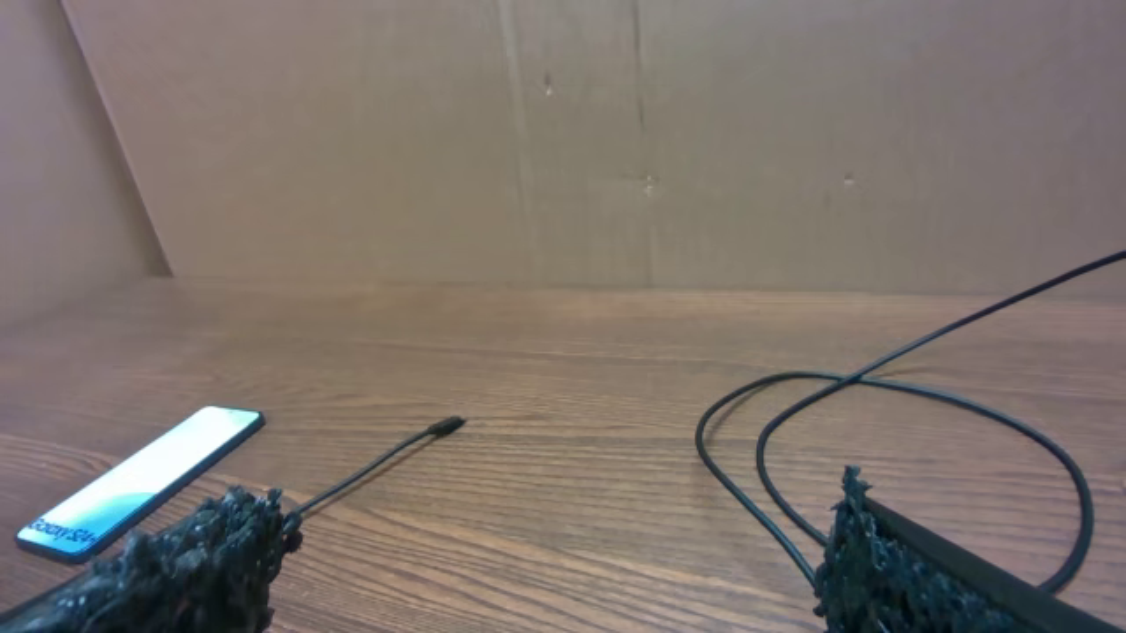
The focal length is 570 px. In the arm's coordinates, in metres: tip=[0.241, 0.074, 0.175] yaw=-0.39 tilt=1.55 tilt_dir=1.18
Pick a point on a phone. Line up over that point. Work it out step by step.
Phone: pixel (76, 530)
Going straight down, the gripper lands: below the image
Offset right in the image ≈ -0.353 m
Offset up in the image ≈ 0.211 m
Image right, in the arm's axes = (cos(yaw), sin(yaw)) = (cos(-0.39), sin(-0.39)) = (0.925, -0.380)
Image up, in the arm's axes = (-sin(yaw), cos(yaw)) = (0.380, 0.925)
Move = offset right * image right + offset up * image up = -0.353 * (0.925, -0.380) + 0.211 * (0.380, 0.925) = (-0.246, 0.329) m
New position = tip + move = (0.241, 0.074) + (-0.246, 0.329) = (-0.005, 0.403) m
Length of the move = sqrt((-0.246)^2 + 0.329^2) = 0.411 m
Lined up before the move (within 0.02 m)? 0.411 >= 0.02, so no
